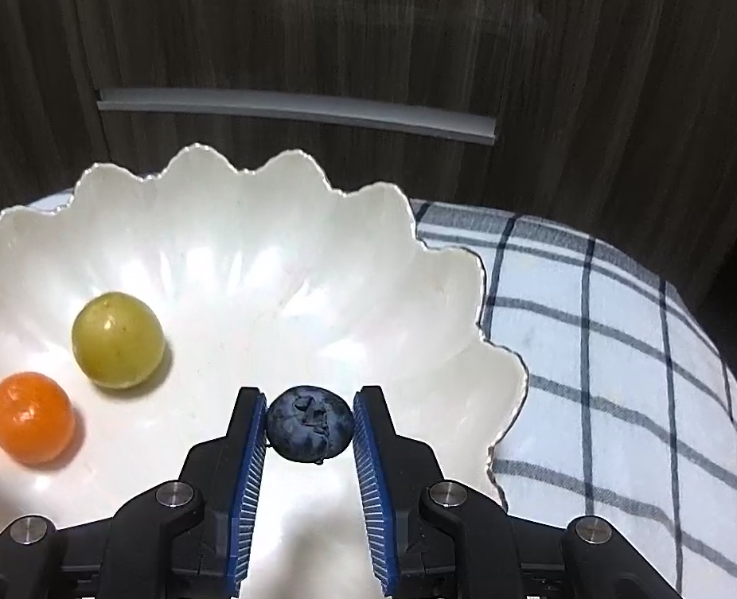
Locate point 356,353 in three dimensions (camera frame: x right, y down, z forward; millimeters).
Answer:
(-6, 28, 254)

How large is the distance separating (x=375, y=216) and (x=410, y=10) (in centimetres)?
37.0

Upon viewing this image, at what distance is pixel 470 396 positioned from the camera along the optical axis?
0.196 meters

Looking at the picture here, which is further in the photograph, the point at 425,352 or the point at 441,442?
the point at 425,352

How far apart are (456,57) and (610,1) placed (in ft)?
0.671

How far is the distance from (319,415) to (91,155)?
787 mm

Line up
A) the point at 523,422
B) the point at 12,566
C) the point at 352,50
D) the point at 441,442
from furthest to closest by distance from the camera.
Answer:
the point at 352,50, the point at 523,422, the point at 441,442, the point at 12,566

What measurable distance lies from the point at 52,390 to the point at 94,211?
0.383 feet

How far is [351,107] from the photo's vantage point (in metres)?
0.592

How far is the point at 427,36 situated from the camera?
0.511 m

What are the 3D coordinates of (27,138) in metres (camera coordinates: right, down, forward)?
(-0.604, -0.284, 0.688)

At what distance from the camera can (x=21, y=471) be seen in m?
0.183

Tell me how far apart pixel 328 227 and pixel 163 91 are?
1.647 feet

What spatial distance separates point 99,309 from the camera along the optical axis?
206 millimetres

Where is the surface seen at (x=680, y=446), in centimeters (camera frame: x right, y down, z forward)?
(17.4, 8.3, 22.4)

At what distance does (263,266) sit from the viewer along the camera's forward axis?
0.282 metres

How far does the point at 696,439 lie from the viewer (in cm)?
22.6

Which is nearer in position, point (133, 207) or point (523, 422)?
point (523, 422)

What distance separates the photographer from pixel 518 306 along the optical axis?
0.959ft

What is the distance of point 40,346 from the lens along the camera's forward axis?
22.9cm

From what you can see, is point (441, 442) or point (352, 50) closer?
point (441, 442)

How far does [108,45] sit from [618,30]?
0.670m

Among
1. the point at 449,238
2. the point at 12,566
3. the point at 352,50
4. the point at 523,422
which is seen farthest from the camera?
the point at 352,50
